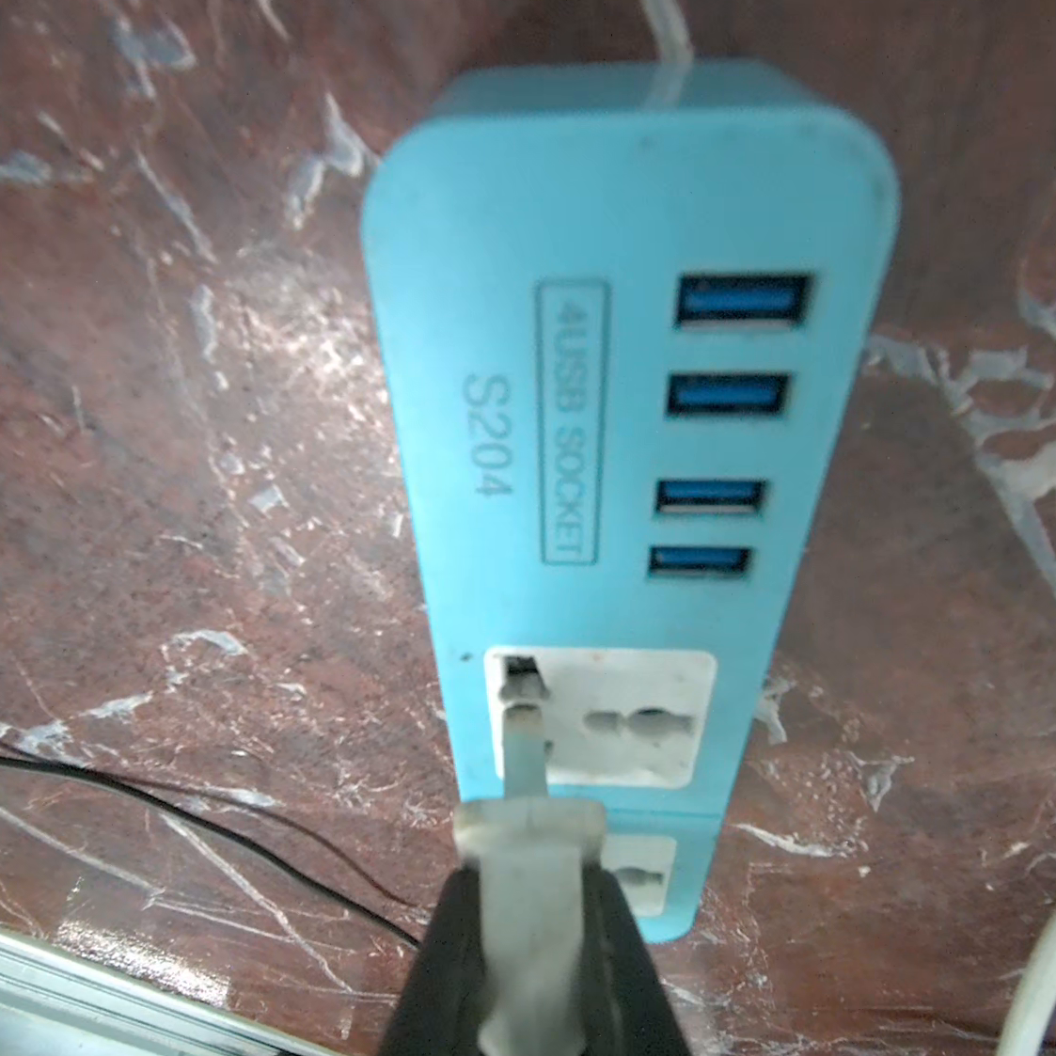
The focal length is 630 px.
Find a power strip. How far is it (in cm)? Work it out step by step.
Position in the image: (617, 396)
Endpoints: (393, 411), (809, 532)
Apparent size = sqrt((809 - 393)**2 + (532 - 411)**2) = 433 px
Real size ~ 5.0 cm
Depth = focal length * real size / apparent size = 630 * 5.0 / 433 = 7.3 cm
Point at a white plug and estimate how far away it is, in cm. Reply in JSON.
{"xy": [526, 835], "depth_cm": 7.8}
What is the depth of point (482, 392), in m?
0.07
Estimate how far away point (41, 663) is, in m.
0.15
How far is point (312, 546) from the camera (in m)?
0.12
